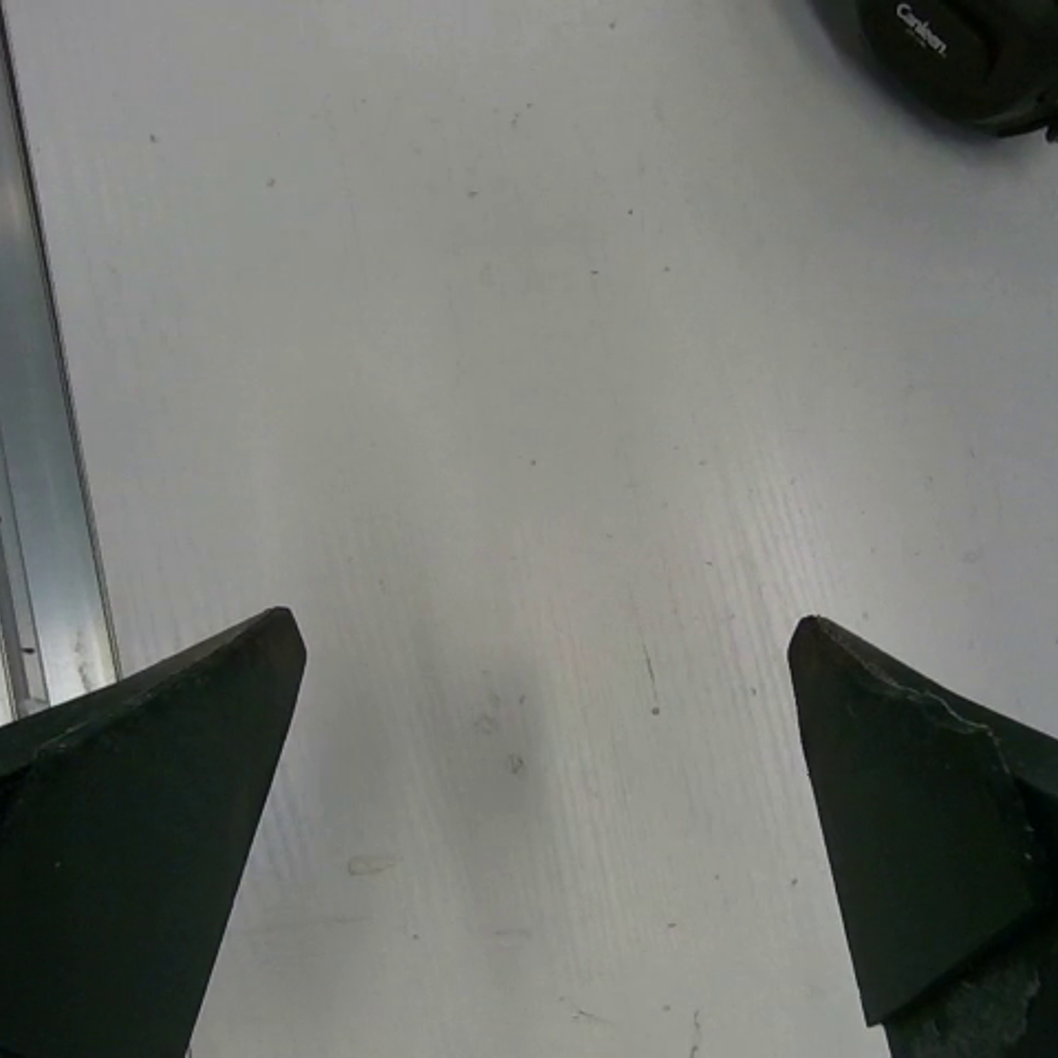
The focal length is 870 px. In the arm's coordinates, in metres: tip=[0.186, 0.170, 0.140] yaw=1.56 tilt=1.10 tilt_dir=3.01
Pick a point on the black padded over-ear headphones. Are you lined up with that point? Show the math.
Black padded over-ear headphones: at (1008, 67)
Spot straight below the gripper: (466, 671)
Offset right in the picture ~ 0.171 m
Offset up in the picture ~ 0.206 m
Picture right, in the arm's axes = (cos(yaw), sin(yaw)) = (cos(1.56), sin(1.56)) = (0.011, 1.000)
Picture up, in the arm's axes = (-sin(yaw), cos(yaw)) = (-1.000, 0.011)
Move = offset right * picture right + offset up * picture up = 0.171 * (0.011, 1.000) + 0.206 * (-1.000, 0.011) = (-0.204, 0.173) m
New position = tip + move = (0.186, 0.170) + (-0.204, 0.173) = (-0.018, 0.343) m
Length of the move = sqrt((-0.204)**2 + 0.173**2) = 0.267 m
Lined up (within 0.02 m)? 0.267 >= 0.02, so no
